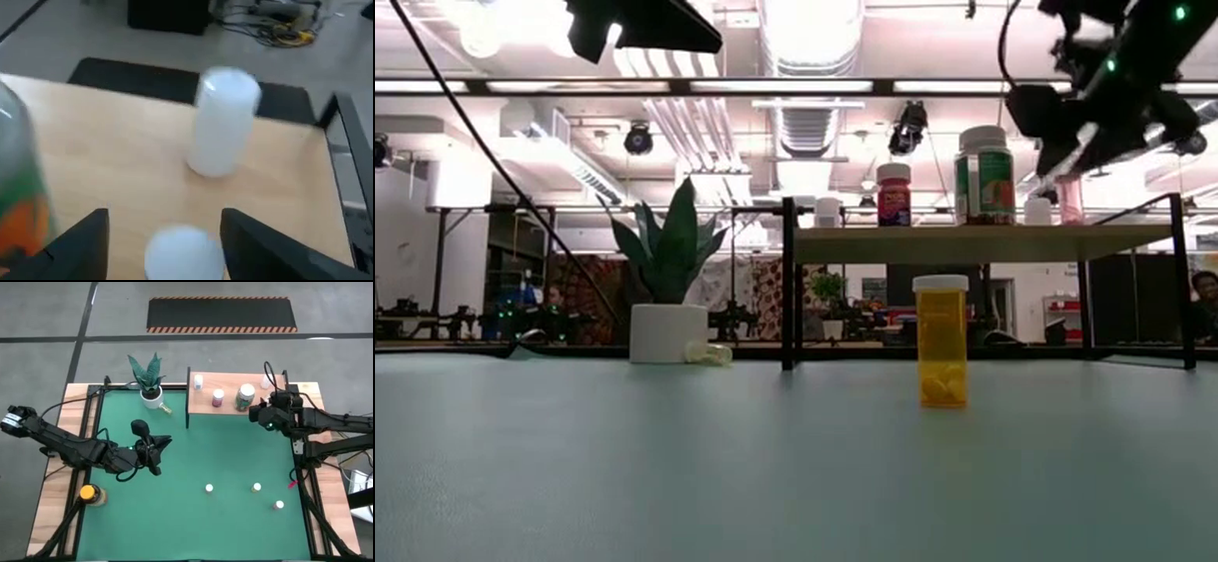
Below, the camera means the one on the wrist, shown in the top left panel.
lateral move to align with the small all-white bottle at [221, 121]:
32 millimeters right
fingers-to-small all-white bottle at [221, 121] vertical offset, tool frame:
20 millimeters up
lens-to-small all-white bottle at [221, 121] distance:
177 millimeters
